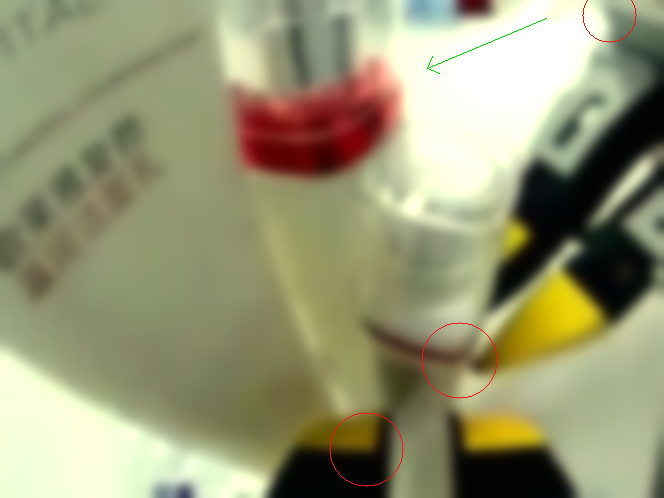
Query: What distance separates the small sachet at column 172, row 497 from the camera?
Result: Approximately 12.8 cm.
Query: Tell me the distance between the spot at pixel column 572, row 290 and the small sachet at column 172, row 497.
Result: Approximately 17.9 cm.
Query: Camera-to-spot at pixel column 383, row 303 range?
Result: I'd estimate 7.9 cm.
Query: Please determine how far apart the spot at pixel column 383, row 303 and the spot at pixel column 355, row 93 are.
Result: The distance is about 4.4 cm.
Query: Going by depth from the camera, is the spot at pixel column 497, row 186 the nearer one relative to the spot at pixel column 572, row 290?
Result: yes
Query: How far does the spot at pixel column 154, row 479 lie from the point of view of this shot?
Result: 13.4 cm, roughly.
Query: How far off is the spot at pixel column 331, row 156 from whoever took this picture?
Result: 6.6 cm, roughly.
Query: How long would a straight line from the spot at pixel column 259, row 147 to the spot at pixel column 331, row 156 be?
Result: About 1.4 cm apart.
